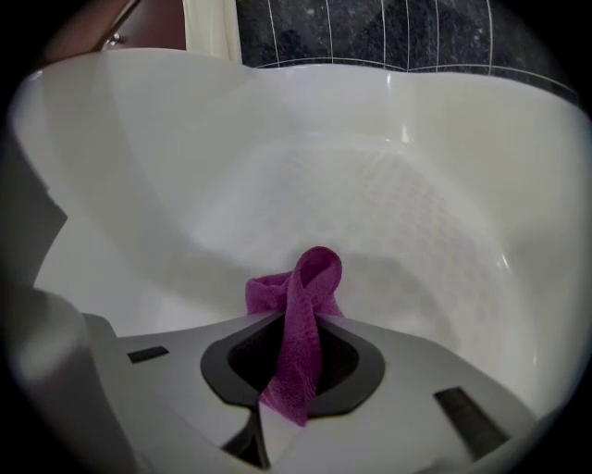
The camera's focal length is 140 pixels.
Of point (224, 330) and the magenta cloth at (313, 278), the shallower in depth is point (224, 330).
